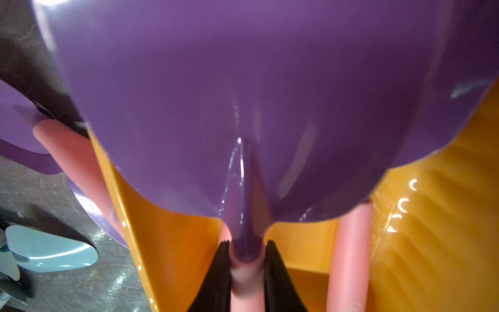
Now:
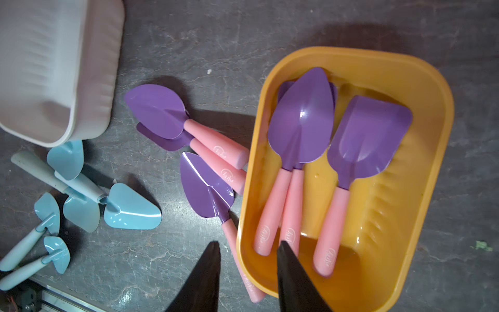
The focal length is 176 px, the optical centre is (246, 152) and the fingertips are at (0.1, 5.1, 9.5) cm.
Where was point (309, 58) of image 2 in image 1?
out of view
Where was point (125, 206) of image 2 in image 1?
[35, 252]
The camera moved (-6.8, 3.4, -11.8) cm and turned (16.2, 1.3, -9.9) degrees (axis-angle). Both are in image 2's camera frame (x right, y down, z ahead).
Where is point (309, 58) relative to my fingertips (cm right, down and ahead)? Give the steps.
In image 1: out of view, so can't triangulate
Estimated depth ≈ 17.2 cm
Right of the camera ≈ 6.2 cm
Down from the camera ≈ -8.6 cm
From the fingertips = (right, down, depth) - fingertips = (6.2, -8.6, 17.2) - (0.1, 5.1, 9.5) = (6.1, -13.7, 7.7) cm
Between the fingers? no
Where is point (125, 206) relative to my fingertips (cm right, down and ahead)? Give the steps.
In image 1: (35, 252)
Lens distortion: small
Corrected for the turn = (35, 252) rotated by (-16.2, -1.3, 9.9) degrees = (-43, 285)
Shift in x = -43 - 125 = -168 px
Pixels from centre = -43 - 246 = -289 px
Depth = (focal length × move right - pixels from centre × move ahead) / shift = (176 × (-6.8) - (-289) × (-11.8)) / (-168) = (-1196.8 - 3410.2) / (-168) = -4607 / (-168) = 27.4 cm
Right of the camera ≈ -18.9 cm
Down from the camera ≈ 7.8 cm
From the fingertips = (right, down, depth) - fingertips = (-18.9, 7.8, 27.4) - (0.1, 5.1, 9.5) = (-19.0, 2.7, 17.9) cm
Between the fingers? no
